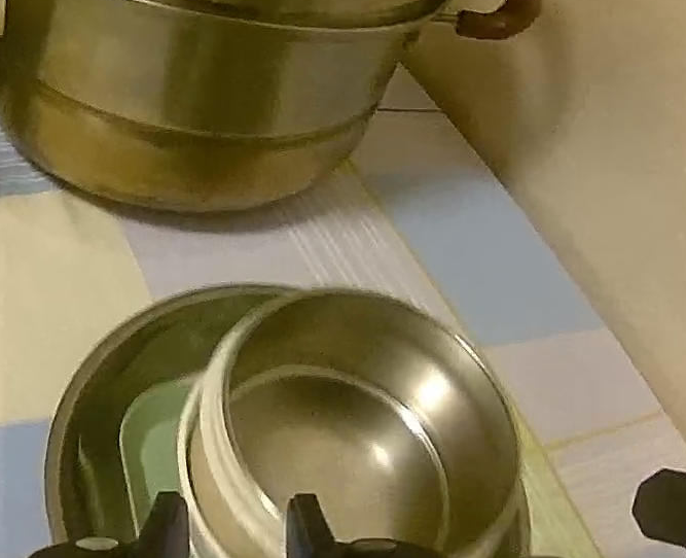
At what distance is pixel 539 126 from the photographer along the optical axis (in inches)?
22.00

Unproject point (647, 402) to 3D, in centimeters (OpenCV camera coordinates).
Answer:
(20.4, 7.8, 47.8)

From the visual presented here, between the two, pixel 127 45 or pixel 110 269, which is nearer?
pixel 127 45

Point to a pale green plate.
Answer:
(150,465)

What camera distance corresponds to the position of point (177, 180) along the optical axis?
397 mm

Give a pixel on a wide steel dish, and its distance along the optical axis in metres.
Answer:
[88,434], 0.301 metres

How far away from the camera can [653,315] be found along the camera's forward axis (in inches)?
19.44

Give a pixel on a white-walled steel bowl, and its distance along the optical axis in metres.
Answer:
(346, 434), 0.304 metres

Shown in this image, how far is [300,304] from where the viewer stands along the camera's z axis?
0.28 m

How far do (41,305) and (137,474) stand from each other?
11.0cm

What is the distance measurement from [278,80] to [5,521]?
240 millimetres

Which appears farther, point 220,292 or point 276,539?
point 220,292

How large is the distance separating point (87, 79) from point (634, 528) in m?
0.38

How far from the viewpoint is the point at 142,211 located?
17.12 inches

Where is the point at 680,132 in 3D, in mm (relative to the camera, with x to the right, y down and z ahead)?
(220, -96, 458)

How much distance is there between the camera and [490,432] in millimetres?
284

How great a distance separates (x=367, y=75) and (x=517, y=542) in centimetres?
24.8

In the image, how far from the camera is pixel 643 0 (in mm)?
463

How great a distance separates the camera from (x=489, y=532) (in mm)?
255

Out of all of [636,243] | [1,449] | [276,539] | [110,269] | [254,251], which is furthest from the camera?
[636,243]

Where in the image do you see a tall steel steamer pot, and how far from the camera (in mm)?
[222,12], 328 mm
